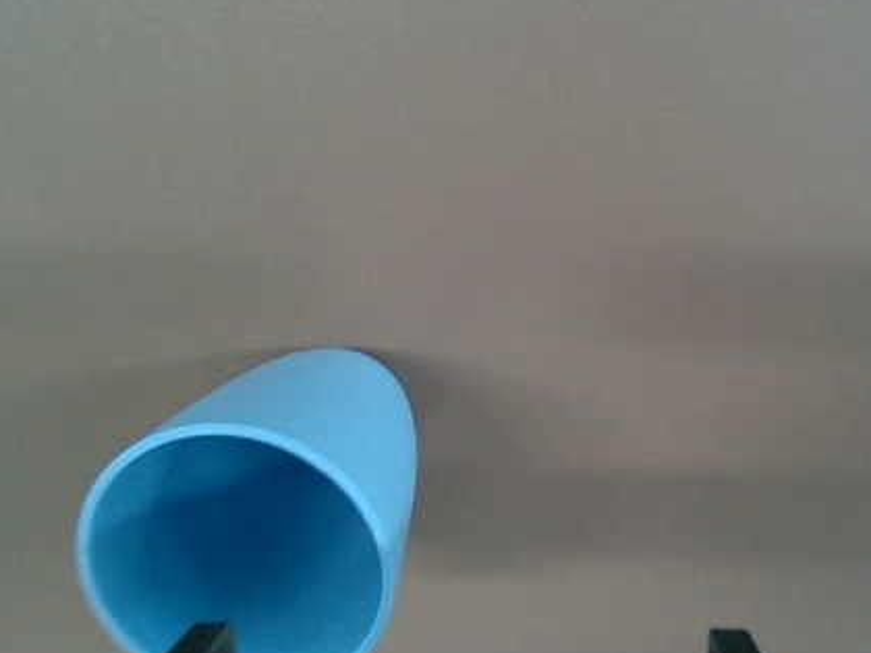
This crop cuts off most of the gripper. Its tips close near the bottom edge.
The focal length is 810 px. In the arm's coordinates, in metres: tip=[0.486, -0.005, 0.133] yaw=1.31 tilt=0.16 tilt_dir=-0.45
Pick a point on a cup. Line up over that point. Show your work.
Cup: at (276, 521)
Where the gripper would land: (509, 419)
Error right in the image: about -0.075 m
Error up in the image: about -0.021 m
Image right, in the arm's axes = (cos(yaw), sin(yaw)) = (cos(1.31), sin(1.31)) = (0.258, 0.966)
Image up, in the arm's axes = (-sin(yaw), cos(yaw)) = (-0.966, 0.258)
Move = error right * image right + error up * image up = -0.075 * (0.258, 0.966) + (-0.021) * (-0.966, 0.258) = (0.001, -0.078) m
Target = tip + move = (0.486, -0.005) + (0.001, -0.078) = (0.487, -0.083) m
Distance to move = sqrt(0.001^2 + (-0.078)^2) = 0.078 m
Lined up before the move (within 0.02 m)? 0.078 >= 0.02, so no
